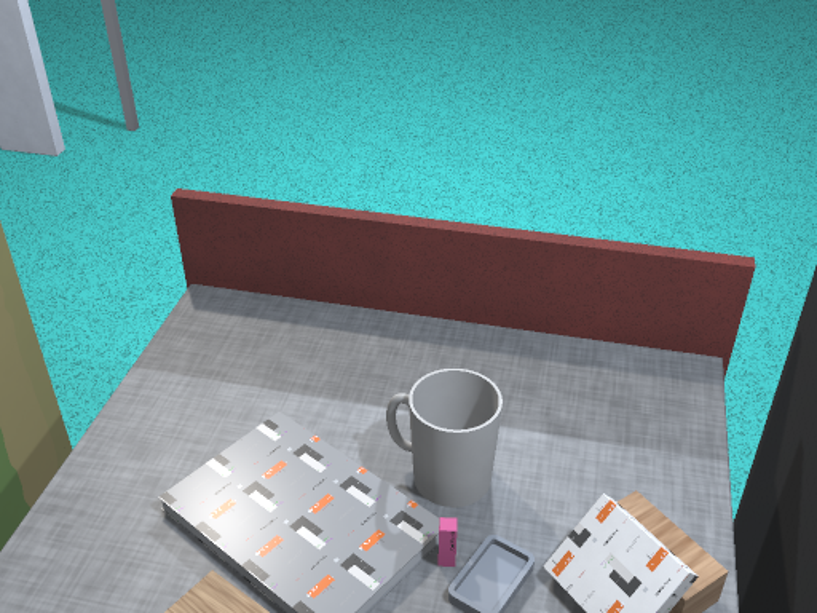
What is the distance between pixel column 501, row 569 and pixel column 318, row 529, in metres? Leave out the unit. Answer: 0.17
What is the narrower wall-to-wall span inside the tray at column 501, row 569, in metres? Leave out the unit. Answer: 0.04
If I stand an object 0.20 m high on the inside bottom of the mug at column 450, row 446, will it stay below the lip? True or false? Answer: False.
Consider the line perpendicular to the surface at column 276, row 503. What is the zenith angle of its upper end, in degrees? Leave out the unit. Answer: 0
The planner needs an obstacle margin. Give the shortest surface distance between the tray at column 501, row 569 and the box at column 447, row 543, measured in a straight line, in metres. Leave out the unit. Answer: 0.01
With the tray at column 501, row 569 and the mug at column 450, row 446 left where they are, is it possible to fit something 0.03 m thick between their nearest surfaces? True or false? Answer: True.
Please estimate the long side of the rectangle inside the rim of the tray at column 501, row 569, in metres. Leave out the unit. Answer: 0.07
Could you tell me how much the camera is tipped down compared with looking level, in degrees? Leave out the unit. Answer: 37
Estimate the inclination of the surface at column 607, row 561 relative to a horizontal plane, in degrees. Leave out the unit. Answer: 42
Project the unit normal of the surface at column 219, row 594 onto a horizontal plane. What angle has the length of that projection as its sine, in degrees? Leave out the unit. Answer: 0
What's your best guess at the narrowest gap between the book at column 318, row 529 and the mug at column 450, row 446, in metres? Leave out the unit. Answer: 0.02
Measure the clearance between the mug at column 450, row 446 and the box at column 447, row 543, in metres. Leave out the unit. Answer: 0.05
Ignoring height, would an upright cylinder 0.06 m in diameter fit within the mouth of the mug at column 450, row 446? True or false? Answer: True.
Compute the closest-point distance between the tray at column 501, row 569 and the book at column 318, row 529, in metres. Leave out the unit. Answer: 0.04
